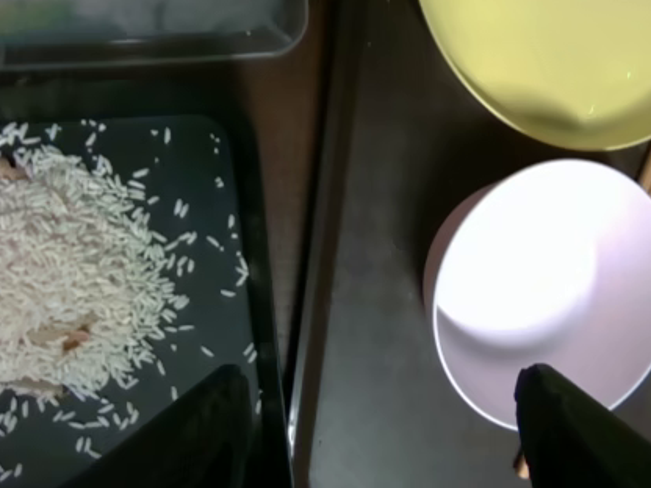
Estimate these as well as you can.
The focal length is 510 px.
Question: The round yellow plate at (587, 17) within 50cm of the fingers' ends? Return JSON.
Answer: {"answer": true}

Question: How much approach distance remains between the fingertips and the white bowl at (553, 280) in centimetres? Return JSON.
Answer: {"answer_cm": 15.7}

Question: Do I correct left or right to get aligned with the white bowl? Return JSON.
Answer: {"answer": "right"}

